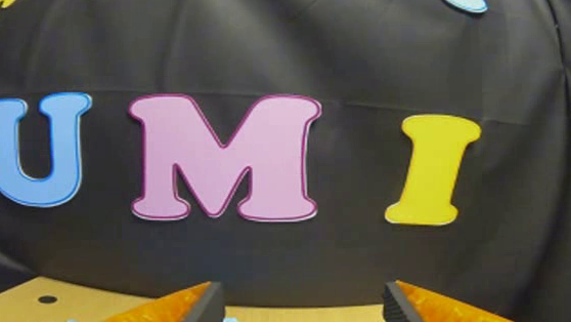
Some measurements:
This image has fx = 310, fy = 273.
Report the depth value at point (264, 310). 705 mm.
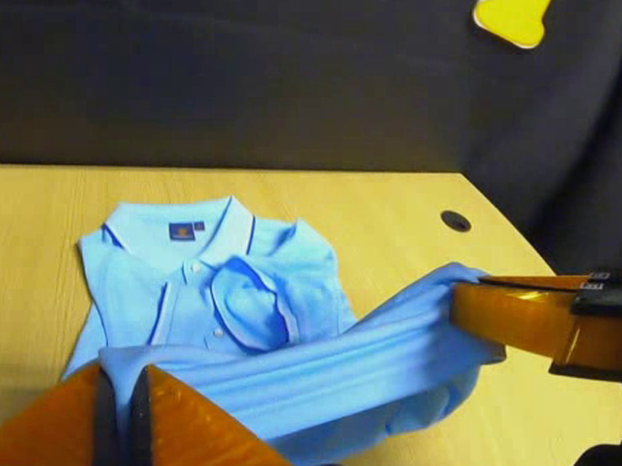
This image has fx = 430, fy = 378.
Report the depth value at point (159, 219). 447 mm.
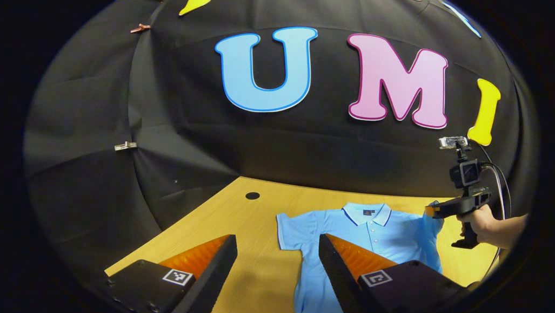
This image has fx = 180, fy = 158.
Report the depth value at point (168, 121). 622 mm.
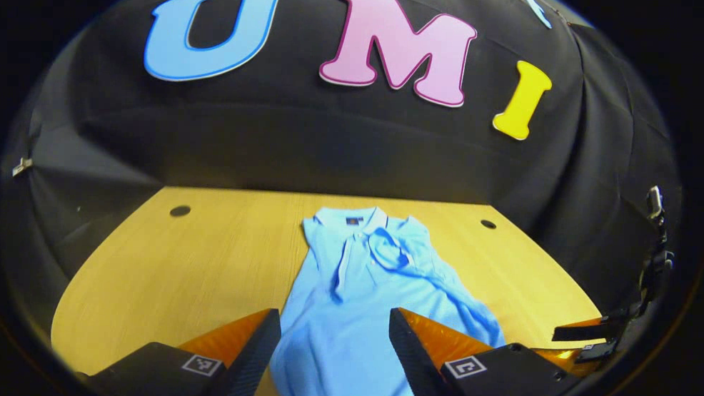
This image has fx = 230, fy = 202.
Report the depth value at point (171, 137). 396 mm.
